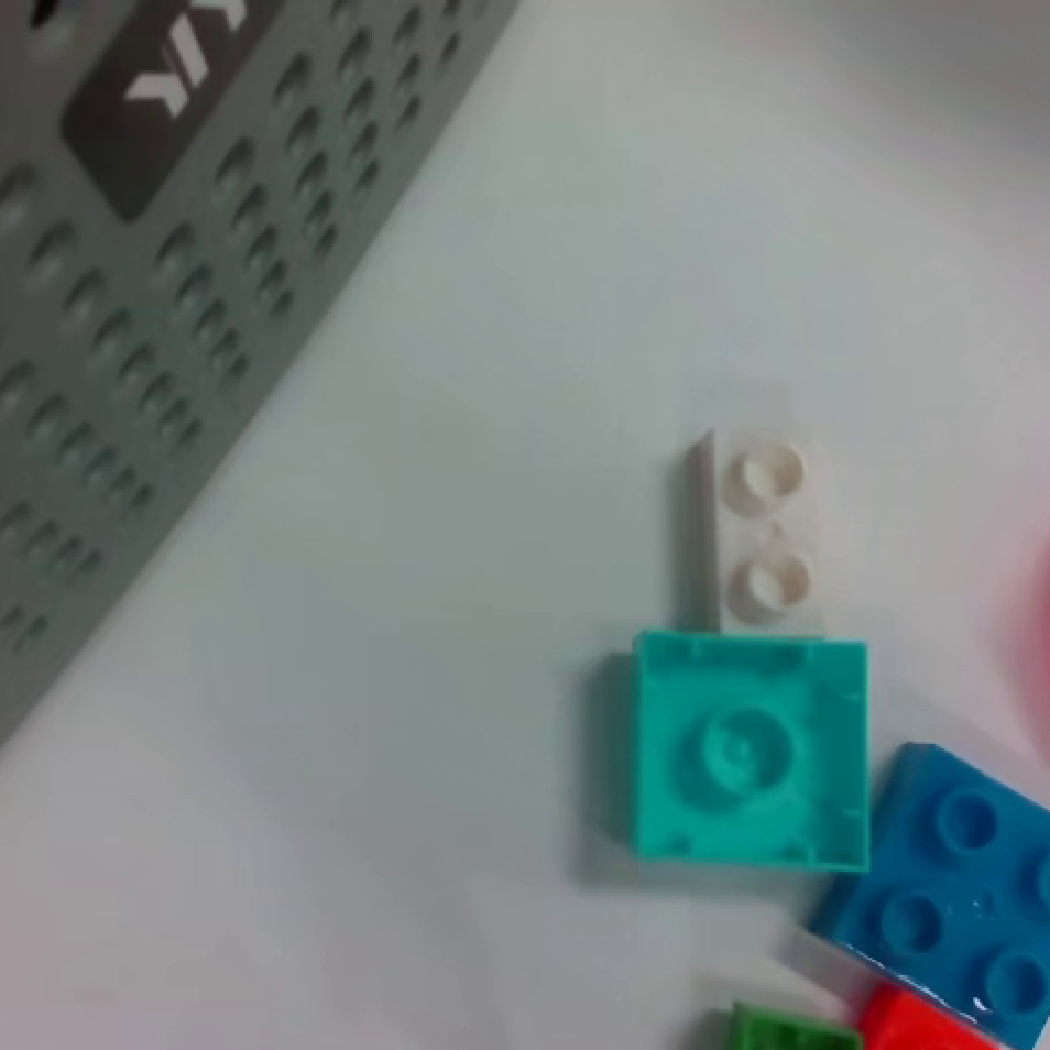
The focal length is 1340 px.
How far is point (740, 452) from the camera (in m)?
0.20
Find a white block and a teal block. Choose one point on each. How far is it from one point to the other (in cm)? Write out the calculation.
White block: at (758, 551), depth ≈ 19.6 cm
Teal block: at (734, 749), depth ≈ 19.4 cm
Offset in the image plane ≈ 2.9 cm
Depth offset = 19.6 - 19.4 = 0.2 cm
Distance = √(offset in the image plane² + depth offset²) = √(2.9² + 0.2²) = 2.9 cm
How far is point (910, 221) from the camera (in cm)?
21.1
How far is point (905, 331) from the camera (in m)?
0.21
